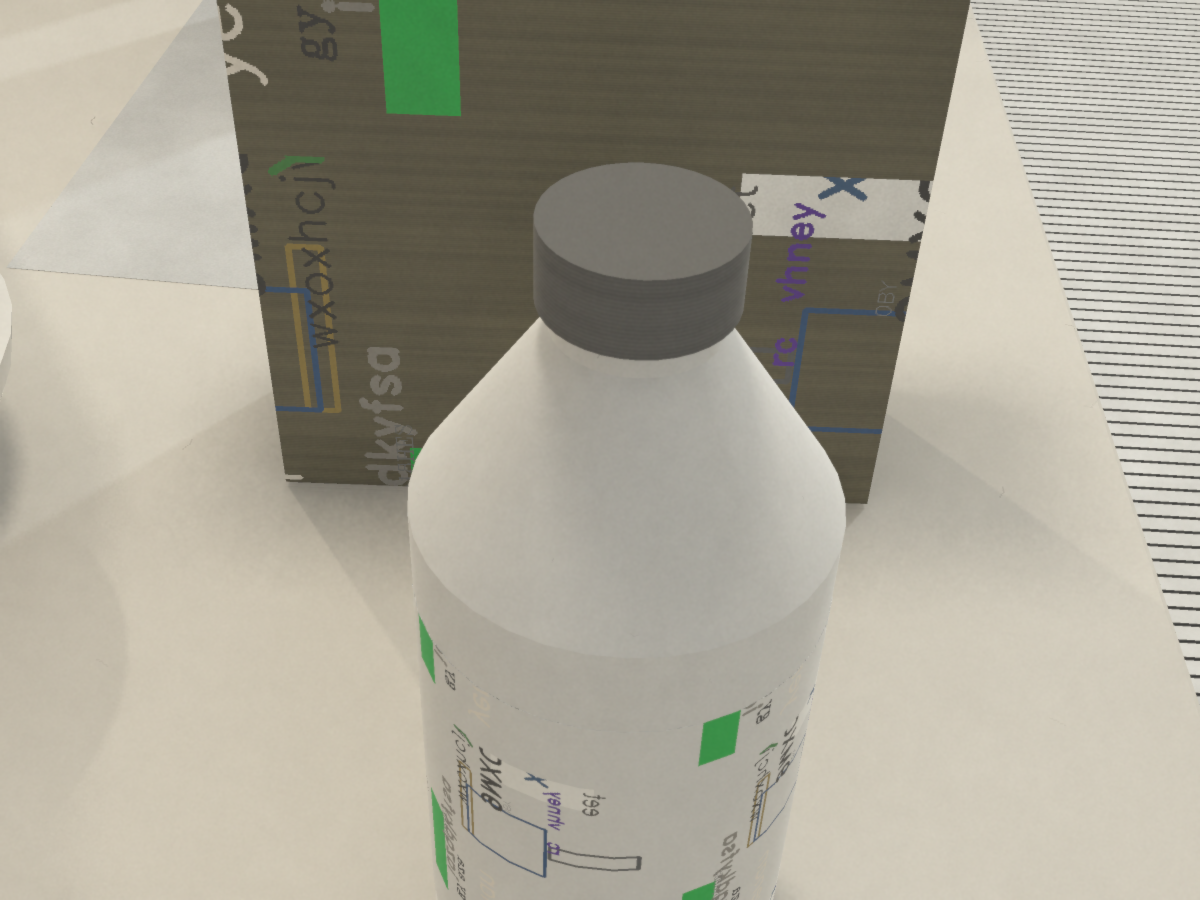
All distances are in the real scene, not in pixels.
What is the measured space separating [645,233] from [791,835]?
0.17 m

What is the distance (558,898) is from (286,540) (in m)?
0.17

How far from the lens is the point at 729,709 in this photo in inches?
8.71

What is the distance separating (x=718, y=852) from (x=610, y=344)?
0.10 m

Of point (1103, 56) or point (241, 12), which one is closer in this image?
point (241, 12)

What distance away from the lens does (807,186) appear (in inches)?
13.39

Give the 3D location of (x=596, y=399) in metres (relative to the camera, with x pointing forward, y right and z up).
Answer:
(0.204, 0.000, 0.007)

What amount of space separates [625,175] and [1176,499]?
1410 mm

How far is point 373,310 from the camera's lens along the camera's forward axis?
36.6 centimetres

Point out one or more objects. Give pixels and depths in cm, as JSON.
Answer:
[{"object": "bottle", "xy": [622, 569], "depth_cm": 20.6}]

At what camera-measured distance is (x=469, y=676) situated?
22.5 cm

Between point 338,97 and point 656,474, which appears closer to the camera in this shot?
point 656,474

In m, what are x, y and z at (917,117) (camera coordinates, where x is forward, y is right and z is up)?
(0.328, 0.071, 0.074)

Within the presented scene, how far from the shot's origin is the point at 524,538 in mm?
210

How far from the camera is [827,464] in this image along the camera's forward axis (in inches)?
9.24

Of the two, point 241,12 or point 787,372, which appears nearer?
point 241,12

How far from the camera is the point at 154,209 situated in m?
0.51

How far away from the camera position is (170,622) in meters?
0.36
